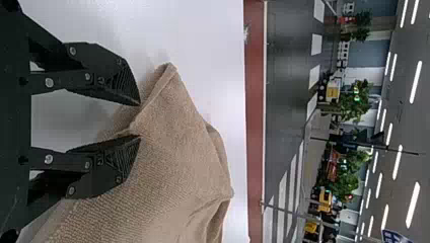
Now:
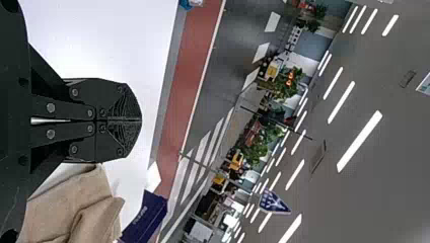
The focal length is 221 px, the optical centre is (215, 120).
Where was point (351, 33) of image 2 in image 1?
[413, 24]
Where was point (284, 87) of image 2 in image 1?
[353, 104]
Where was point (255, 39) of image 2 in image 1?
[304, 66]
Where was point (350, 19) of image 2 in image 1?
[405, 10]
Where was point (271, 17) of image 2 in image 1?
[313, 40]
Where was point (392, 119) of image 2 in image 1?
out of view
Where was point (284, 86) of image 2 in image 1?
[352, 103]
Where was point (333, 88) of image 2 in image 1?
[418, 87]
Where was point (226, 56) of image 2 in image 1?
[281, 88]
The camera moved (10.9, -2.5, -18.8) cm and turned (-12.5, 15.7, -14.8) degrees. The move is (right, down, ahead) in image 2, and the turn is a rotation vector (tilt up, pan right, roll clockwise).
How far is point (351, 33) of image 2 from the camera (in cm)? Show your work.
In image 1: (413, 24)
Lens distortion: small
With the camera's turn undone = (413, 24) rotated by (12.5, -15.7, 14.8) degrees = (356, 30)
Disparity in x = 356 - 351 = 5 px, too small to triangulate
Estimated depth: about 897.2 cm
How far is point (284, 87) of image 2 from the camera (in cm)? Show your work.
In image 1: (353, 104)
Lens distortion: small
With the camera's turn undone = (353, 104) rotated by (12.5, -15.7, 14.8) degrees = (287, 85)
Disparity in x = 287 - 284 = 3 px, too small to triangulate
Estimated depth: about 885.4 cm
